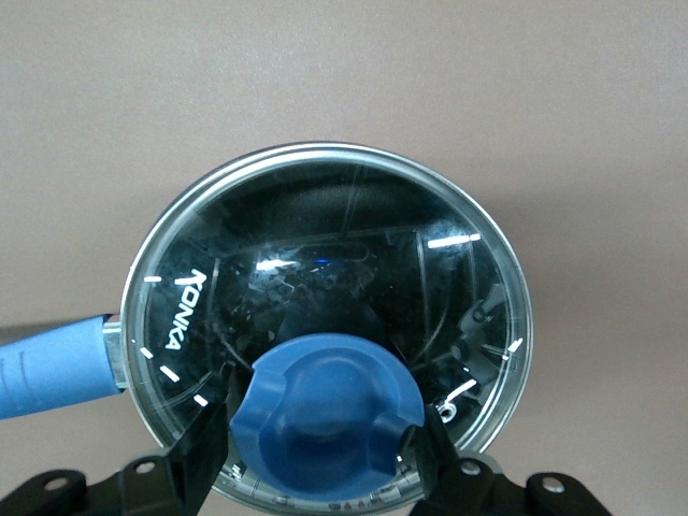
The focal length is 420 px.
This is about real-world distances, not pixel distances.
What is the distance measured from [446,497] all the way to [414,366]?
0.078 m

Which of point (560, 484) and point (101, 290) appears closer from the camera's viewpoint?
point (560, 484)

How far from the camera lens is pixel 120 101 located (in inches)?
9.01

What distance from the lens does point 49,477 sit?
0.101 metres

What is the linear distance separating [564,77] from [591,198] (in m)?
0.073

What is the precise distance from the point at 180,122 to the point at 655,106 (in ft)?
0.894

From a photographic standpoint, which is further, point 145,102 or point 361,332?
point 145,102

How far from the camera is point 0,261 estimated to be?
24.9cm

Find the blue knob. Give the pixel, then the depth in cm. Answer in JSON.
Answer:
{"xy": [324, 413], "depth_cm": 13.7}

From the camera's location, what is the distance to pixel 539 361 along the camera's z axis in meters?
0.278

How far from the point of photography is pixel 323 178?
6.16 inches

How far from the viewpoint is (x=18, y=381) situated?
0.181 m

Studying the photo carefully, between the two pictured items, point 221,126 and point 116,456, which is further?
point 116,456

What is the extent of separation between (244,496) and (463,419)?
10.2cm

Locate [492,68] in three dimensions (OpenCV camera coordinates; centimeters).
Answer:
(8.1, -10.9, 23.1)

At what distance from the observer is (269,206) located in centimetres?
15.8

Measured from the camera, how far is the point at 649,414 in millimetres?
291

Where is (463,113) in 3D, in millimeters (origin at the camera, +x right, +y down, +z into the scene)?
(66, -85, 237)
